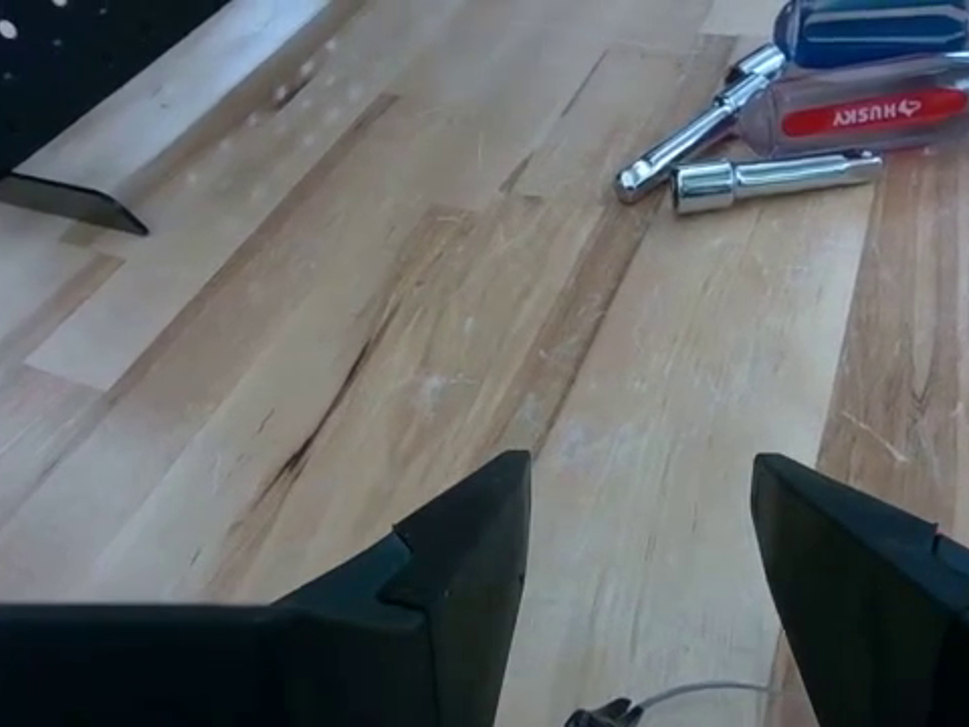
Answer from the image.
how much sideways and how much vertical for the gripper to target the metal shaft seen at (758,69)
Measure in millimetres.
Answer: right by 57 mm / up by 79 mm
